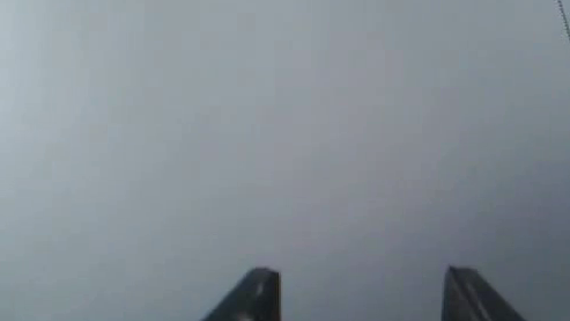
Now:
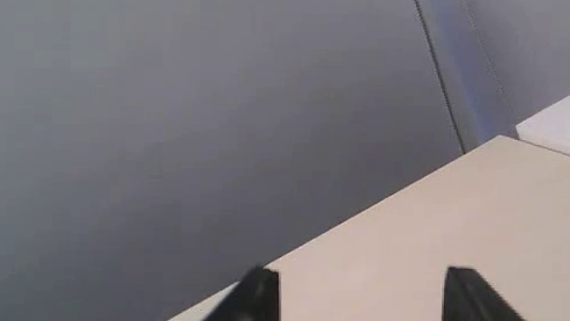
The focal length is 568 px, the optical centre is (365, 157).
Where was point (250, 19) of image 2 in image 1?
[429, 150]
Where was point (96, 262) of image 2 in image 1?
out of view
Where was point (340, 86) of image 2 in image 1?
[513, 217]
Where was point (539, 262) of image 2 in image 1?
out of view
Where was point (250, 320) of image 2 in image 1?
on the gripper
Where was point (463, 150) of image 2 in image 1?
out of view
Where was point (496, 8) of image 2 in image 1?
out of view
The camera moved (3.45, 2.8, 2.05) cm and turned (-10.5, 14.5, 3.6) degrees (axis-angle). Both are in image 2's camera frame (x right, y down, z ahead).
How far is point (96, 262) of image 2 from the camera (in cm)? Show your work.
Match in image 1: out of view, so can't triangulate
Depth by eye ~ 76.5 cm
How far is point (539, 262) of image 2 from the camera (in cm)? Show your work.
Match in image 1: out of view, so can't triangulate
Depth by eye ~ 49.8 cm
